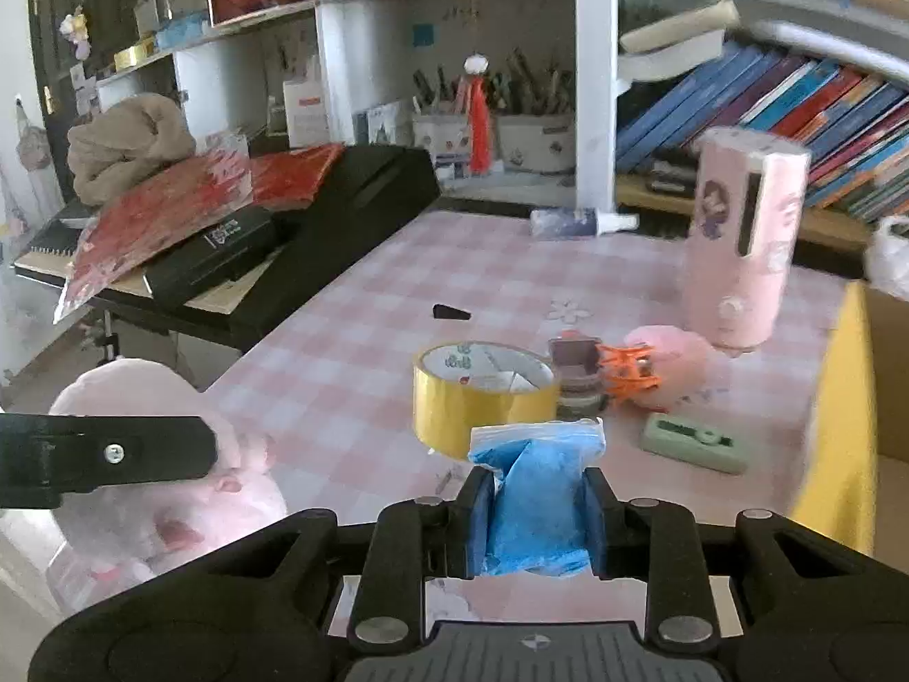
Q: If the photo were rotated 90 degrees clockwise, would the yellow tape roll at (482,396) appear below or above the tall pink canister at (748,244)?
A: Above.
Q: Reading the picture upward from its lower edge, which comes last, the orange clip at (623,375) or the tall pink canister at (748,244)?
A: The tall pink canister.
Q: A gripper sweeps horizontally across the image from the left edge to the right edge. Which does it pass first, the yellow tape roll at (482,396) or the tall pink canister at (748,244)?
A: The yellow tape roll.
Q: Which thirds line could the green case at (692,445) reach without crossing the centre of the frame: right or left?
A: Right.
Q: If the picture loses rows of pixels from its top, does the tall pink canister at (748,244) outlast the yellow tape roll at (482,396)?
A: No.
